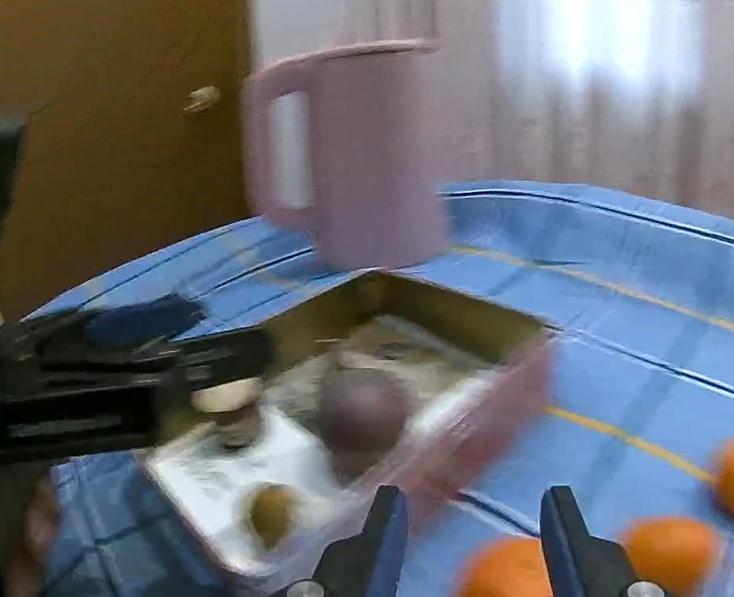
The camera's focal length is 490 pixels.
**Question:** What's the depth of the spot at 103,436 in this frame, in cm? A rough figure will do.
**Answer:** 12 centimetres

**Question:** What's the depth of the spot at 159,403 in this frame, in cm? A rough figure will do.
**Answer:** 13 centimetres

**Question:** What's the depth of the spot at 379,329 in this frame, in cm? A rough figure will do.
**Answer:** 34 centimetres

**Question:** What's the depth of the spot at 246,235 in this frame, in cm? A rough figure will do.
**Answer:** 54 centimetres

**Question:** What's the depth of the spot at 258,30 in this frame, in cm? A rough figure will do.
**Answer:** 100 centimetres

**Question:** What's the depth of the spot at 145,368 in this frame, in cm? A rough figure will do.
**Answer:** 14 centimetres

